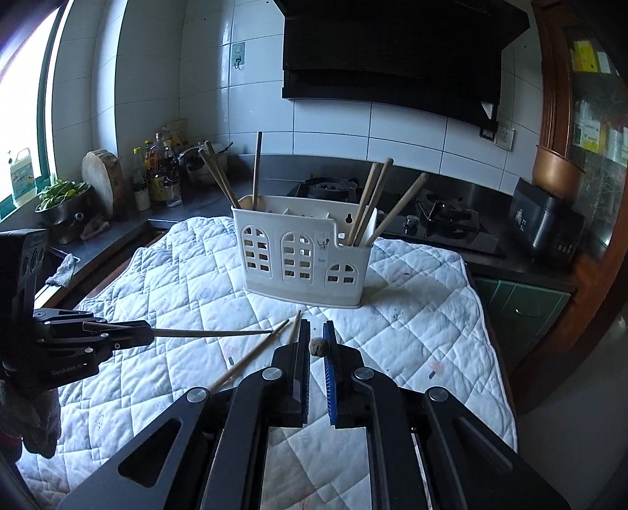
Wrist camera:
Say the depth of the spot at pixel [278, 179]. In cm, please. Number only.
105.7
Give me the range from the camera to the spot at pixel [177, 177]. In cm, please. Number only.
76.1
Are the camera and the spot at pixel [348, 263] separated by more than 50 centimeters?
Nope
